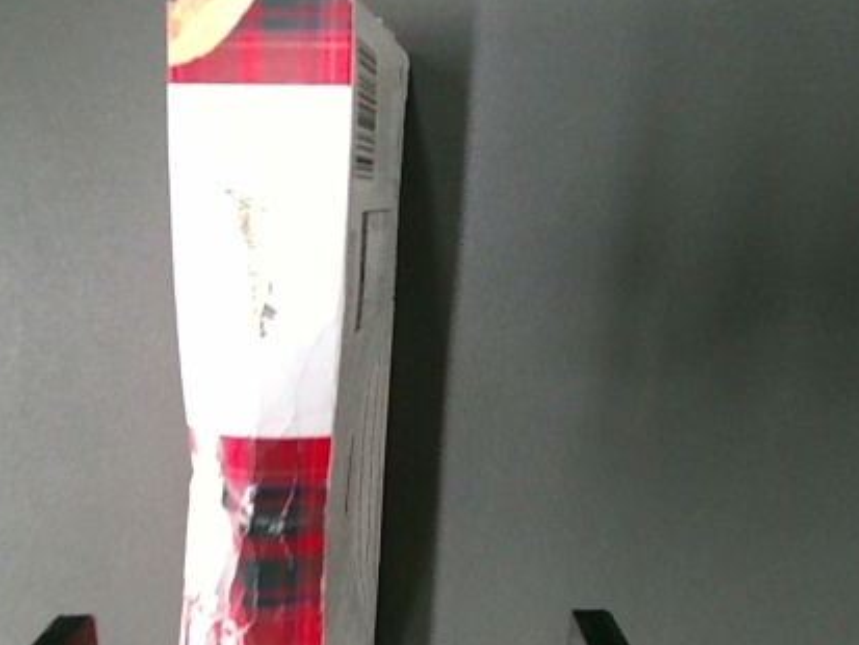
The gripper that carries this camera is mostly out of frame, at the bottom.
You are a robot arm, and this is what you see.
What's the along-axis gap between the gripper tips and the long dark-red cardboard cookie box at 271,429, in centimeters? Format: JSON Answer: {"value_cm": 1.7}
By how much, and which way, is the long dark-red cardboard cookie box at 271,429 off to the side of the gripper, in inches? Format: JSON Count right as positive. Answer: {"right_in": -0.5}
